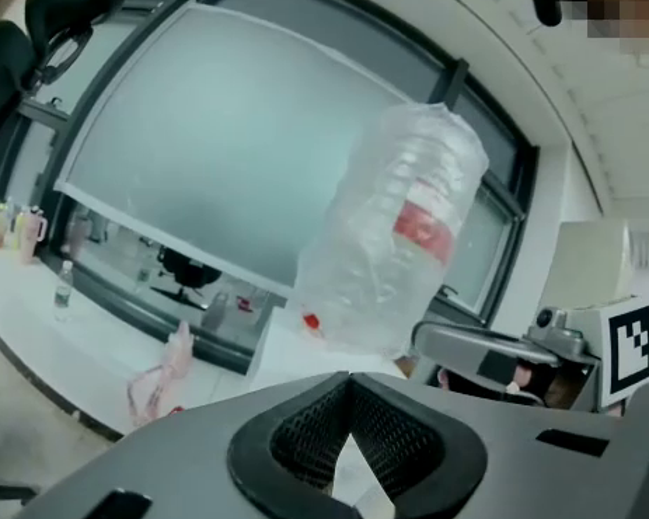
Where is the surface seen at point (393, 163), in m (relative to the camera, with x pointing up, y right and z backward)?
(0.155, 0.107, -0.314)

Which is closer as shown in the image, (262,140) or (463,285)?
(262,140)

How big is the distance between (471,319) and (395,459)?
4.501ft

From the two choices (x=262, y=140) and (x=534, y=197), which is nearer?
(x=262, y=140)

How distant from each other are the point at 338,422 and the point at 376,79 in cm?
133.6

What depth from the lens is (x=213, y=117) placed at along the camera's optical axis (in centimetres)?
80.4

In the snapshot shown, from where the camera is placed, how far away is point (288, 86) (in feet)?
2.756

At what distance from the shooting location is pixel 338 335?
1.096 feet

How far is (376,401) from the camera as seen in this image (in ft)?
0.249

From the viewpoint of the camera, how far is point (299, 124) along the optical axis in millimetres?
871

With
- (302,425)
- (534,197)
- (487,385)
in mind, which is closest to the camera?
(302,425)

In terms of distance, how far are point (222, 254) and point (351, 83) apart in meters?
1.016

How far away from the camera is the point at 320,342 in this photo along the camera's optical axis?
34.1 cm

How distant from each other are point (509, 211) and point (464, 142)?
4.024 feet

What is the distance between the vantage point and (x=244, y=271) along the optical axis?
896mm

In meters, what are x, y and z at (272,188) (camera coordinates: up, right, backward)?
(0.304, -0.224, -0.888)

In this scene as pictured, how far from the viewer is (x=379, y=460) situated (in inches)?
2.72

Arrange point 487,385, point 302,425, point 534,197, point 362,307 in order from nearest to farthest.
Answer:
point 302,425, point 487,385, point 362,307, point 534,197

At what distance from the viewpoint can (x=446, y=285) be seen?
1.068 m

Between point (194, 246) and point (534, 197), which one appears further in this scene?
point (534, 197)

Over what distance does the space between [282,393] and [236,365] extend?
93.8 cm

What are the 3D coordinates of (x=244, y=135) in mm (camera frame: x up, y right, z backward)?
(539, -353, -839)

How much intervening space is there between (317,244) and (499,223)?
54.90 inches
